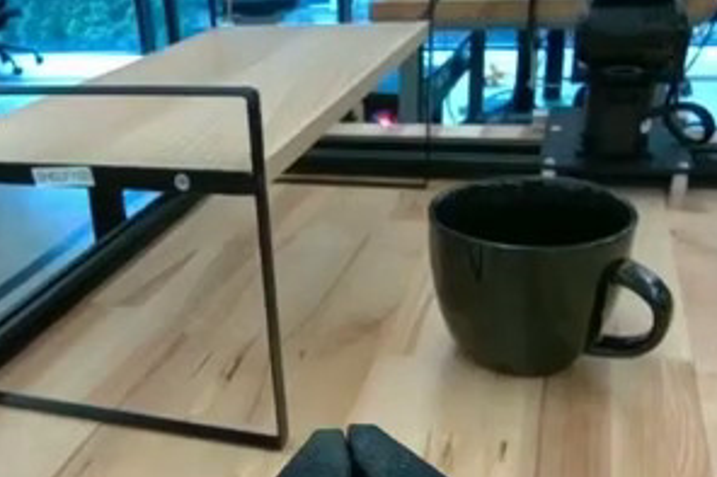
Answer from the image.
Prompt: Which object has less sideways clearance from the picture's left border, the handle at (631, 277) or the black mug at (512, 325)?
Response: the black mug

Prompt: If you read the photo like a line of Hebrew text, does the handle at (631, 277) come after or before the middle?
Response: before

